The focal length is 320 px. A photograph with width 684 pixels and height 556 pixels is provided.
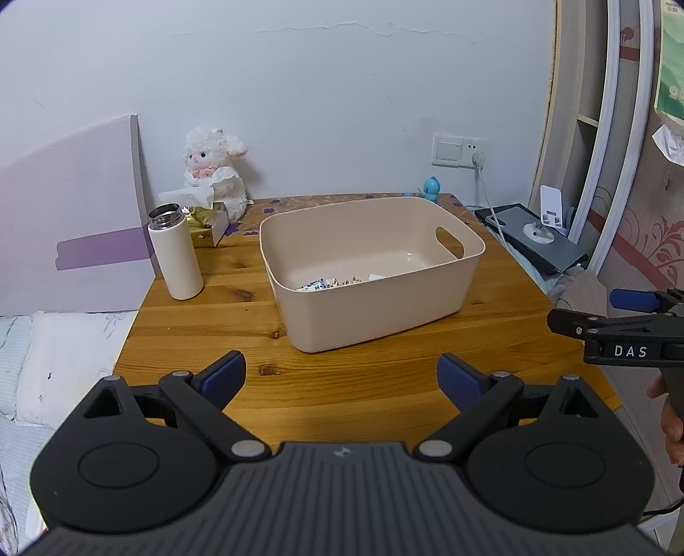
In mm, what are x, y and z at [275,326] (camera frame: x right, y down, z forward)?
(-99, 70, 453)

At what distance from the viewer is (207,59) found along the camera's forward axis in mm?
576

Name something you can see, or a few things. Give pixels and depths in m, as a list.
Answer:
- tissue box [210, 223]: 0.604 m

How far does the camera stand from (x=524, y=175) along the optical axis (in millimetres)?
884

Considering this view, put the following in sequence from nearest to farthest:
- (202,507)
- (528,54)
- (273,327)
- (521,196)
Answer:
1. (202,507)
2. (273,327)
3. (528,54)
4. (521,196)

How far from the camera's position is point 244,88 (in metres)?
0.640

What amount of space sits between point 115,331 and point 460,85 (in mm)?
1169

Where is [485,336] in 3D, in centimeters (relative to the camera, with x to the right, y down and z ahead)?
(21.3, 8.8, 43.8)

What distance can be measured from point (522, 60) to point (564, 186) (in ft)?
1.479

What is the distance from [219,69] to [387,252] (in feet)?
1.920

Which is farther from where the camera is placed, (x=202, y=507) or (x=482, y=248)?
(x=482, y=248)

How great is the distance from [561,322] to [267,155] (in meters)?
0.749

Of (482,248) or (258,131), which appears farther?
(258,131)

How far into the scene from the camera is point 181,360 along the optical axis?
0.393 meters

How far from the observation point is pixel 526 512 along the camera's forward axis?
36mm

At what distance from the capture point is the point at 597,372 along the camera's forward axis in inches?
14.24

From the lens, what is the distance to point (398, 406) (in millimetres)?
350

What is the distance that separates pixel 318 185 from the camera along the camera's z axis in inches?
32.59
